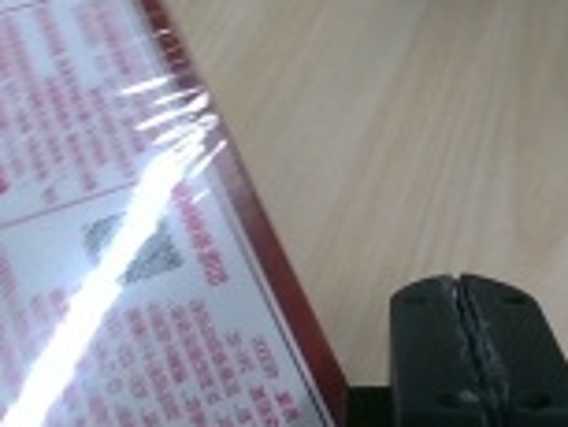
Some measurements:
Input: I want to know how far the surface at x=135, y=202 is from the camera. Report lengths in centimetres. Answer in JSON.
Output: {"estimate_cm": 12.0}
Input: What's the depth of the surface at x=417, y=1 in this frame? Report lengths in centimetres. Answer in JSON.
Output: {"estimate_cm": 17.4}
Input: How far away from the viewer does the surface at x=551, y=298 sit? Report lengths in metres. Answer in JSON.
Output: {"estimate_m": 0.138}
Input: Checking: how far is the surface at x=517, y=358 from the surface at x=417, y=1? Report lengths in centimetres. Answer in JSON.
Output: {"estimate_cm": 10.7}
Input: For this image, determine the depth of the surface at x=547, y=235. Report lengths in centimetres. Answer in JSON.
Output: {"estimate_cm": 14.4}
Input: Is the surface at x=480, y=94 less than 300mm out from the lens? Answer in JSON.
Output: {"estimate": true}
